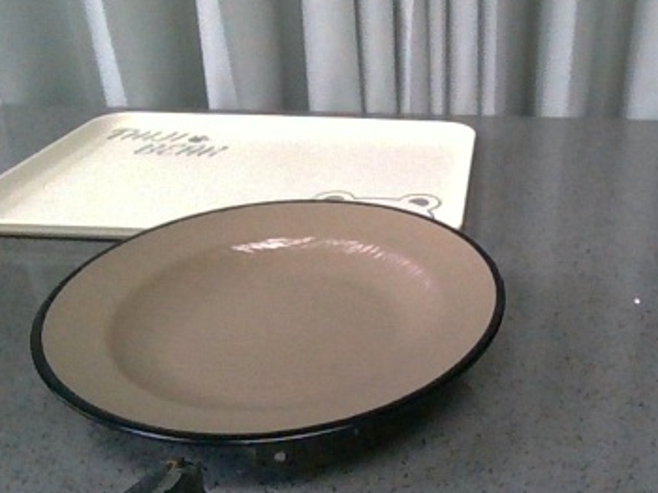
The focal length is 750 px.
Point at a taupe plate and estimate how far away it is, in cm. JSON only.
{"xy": [269, 320], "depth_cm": 40.4}
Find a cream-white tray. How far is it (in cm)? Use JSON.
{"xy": [126, 172], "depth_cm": 65.1}
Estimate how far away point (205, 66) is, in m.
0.80
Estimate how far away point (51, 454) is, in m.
0.34
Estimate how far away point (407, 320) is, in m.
0.40
